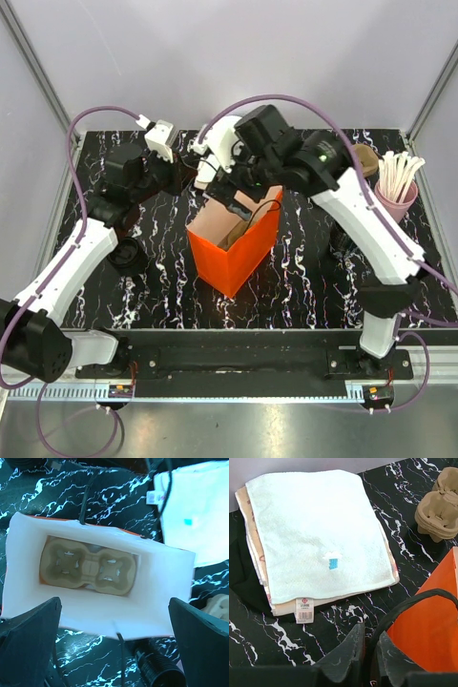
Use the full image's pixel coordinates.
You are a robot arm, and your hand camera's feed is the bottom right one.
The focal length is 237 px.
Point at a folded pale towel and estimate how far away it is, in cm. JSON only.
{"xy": [316, 533], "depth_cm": 45.3}
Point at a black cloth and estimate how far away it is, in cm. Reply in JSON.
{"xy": [240, 575], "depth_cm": 41.0}
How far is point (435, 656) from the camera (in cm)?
20.6
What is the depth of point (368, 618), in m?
0.452
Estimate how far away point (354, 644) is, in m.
0.110
